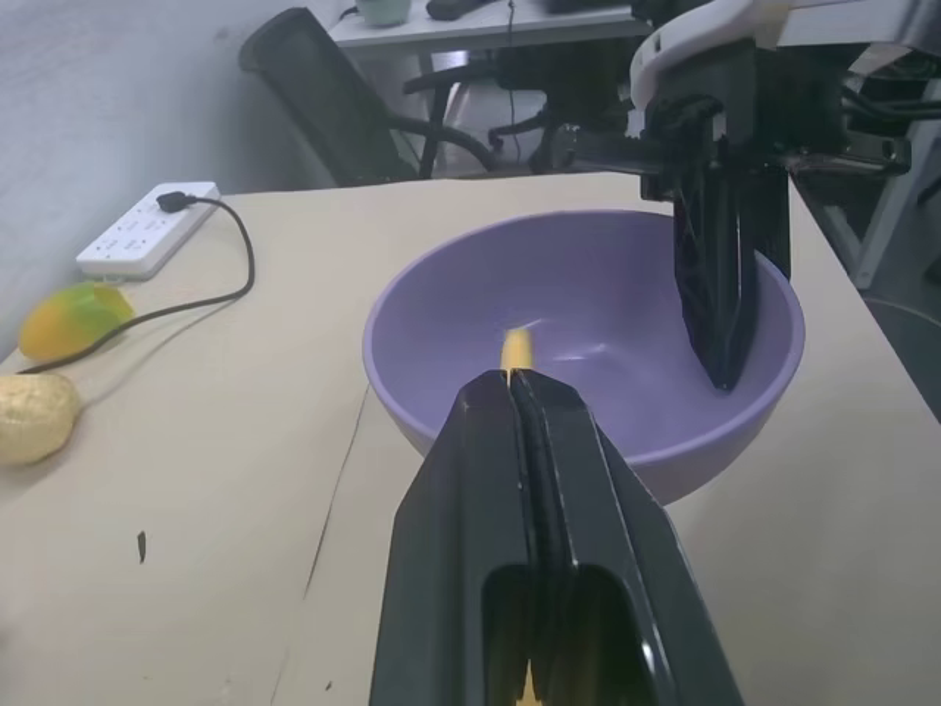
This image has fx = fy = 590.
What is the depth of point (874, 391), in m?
0.377
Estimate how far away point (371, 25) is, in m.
1.305
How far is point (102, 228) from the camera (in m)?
0.649
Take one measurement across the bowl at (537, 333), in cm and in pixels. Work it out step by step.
True span: about 13.7 cm
Endpoints: (379, 301), (786, 385)
Apparent span = sqrt((786 - 379)^2 + (385 - 301)^2) = 416 px
